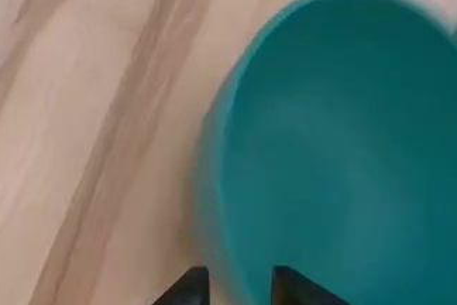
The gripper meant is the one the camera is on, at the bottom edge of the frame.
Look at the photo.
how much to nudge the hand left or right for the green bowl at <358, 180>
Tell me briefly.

Probably 6.8 centimetres to the right.

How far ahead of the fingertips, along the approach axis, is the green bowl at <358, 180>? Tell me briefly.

Approximately 12.4 centimetres.

